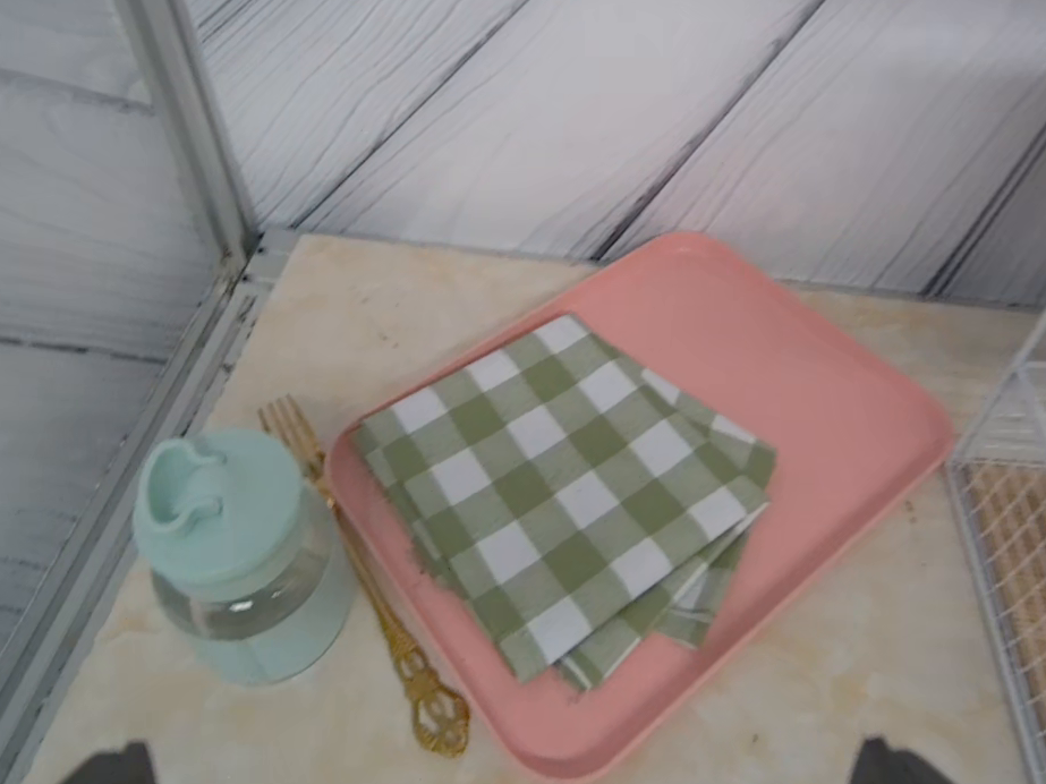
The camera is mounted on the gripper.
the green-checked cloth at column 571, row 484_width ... 7.0 inches.
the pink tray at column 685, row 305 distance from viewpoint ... 19.5 inches.
